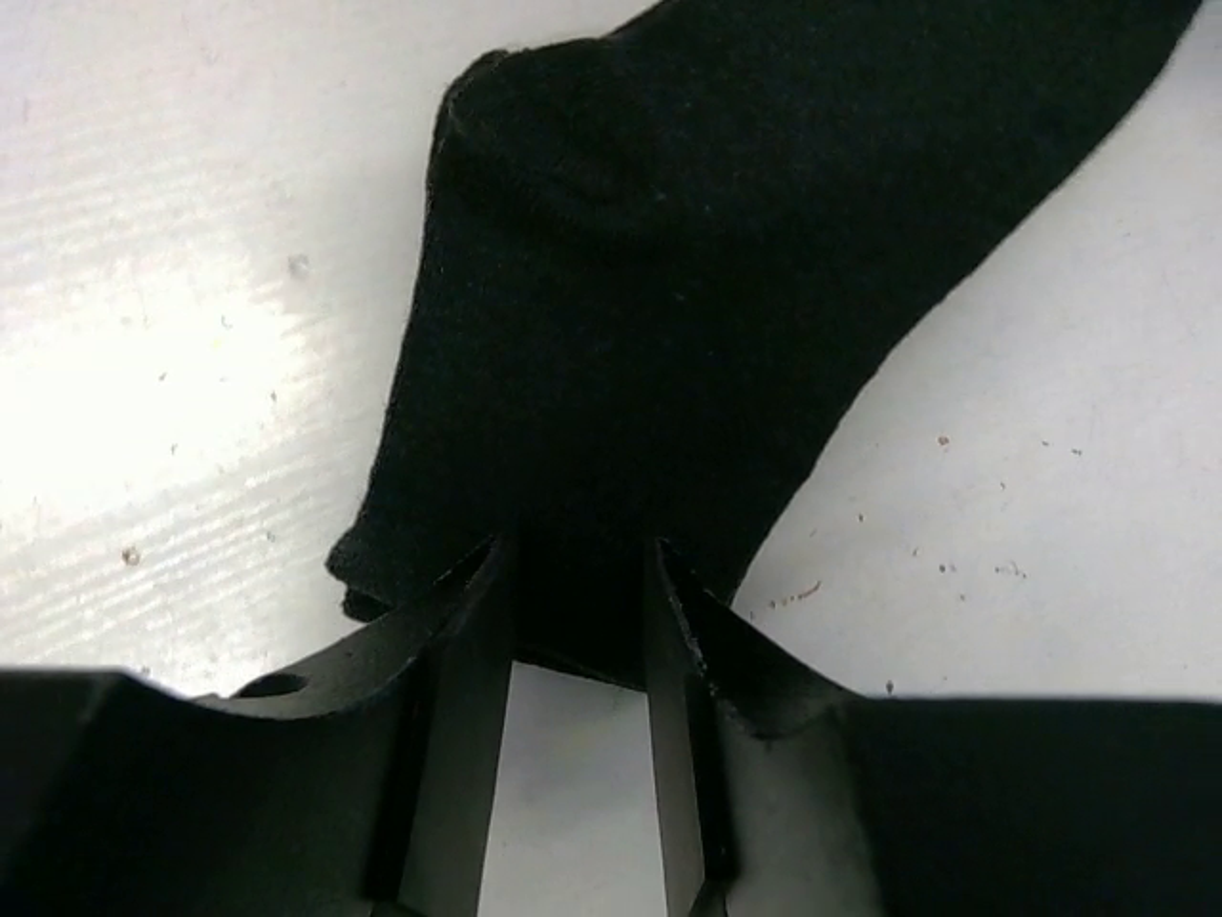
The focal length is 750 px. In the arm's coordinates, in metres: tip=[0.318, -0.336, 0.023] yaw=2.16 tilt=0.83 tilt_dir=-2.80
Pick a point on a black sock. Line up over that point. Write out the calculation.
Black sock: pixel (697, 211)
Spot straight below the gripper: (572, 546)
Gap right in the picture ≈ 0.023 m
Gap up in the picture ≈ 0.067 m
Picture right, in the arm's axes = (cos(yaw), sin(yaw)) = (cos(2.16), sin(2.16)) = (-0.556, 0.831)
Picture up, in the arm's axes = (-sin(yaw), cos(yaw)) = (-0.831, -0.556)
Move = gap right × picture right + gap up × picture up = 0.023 × (-0.556, 0.831) + 0.067 × (-0.831, -0.556) = (-0.068, -0.018) m
Target = tip + move = (0.318, -0.336) + (-0.068, -0.018) = (0.250, -0.354) m
Distance to move = √((-0.068)² + (-0.018)²) = 0.070 m
Lined up to begin with (within 0.02 m)? 0.070 ≥ 0.02, so no
